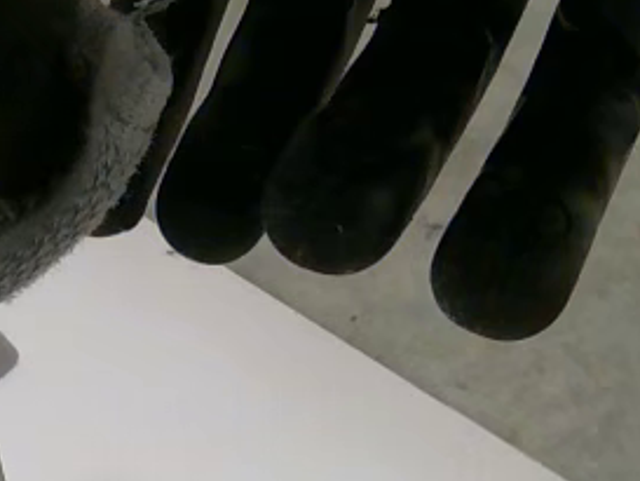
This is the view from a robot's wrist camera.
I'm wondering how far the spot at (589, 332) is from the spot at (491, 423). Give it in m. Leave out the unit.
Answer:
0.098
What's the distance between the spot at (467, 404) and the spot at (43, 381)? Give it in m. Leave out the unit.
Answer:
0.401
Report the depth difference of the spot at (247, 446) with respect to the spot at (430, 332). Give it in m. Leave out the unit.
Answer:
-0.269
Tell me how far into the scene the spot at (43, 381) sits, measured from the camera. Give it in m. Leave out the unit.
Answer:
0.381
